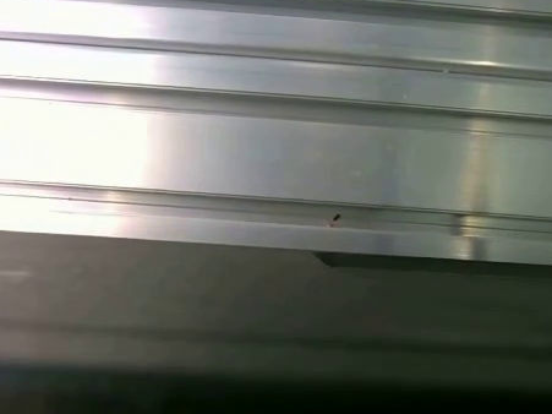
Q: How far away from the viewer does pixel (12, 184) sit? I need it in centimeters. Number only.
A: 20.1
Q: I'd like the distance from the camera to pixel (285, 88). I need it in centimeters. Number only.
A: 19.5
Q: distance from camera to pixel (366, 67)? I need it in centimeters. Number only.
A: 19.5
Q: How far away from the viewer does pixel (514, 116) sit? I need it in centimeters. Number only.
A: 19.4
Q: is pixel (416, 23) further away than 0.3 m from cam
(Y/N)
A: N
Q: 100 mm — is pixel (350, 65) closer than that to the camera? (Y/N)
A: N
